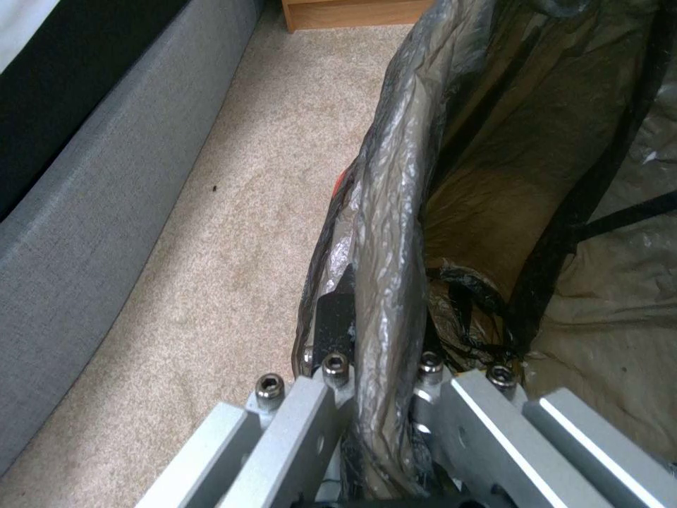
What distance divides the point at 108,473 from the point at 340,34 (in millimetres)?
908

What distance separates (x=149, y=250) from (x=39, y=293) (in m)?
0.21

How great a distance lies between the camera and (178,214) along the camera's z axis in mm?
735

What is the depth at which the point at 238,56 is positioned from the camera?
94.5cm

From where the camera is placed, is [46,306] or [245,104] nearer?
[46,306]

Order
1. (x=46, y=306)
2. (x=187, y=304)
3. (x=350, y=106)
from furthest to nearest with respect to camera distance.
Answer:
(x=350, y=106) > (x=187, y=304) > (x=46, y=306)

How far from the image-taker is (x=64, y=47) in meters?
0.49

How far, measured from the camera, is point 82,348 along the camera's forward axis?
571mm

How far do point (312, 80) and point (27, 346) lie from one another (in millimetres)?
696

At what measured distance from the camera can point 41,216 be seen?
1.605ft

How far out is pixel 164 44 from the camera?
672 mm

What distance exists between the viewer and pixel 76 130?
1.791 ft

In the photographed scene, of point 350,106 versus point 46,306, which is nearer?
point 46,306

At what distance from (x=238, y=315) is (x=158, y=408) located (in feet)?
0.53

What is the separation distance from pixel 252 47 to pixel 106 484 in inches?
34.11

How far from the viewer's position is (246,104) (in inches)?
34.36

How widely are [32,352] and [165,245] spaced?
0.26 meters

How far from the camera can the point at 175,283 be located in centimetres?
65.0

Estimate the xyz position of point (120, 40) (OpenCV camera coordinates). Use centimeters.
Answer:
(-36.8, -27.9, 58.1)

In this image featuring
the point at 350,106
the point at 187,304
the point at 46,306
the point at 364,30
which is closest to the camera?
the point at 46,306

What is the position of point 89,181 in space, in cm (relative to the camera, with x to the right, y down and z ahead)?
(-39.5, -9.2, 54.8)

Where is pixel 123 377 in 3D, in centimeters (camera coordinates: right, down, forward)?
(-35.8, 15.2, 57.4)
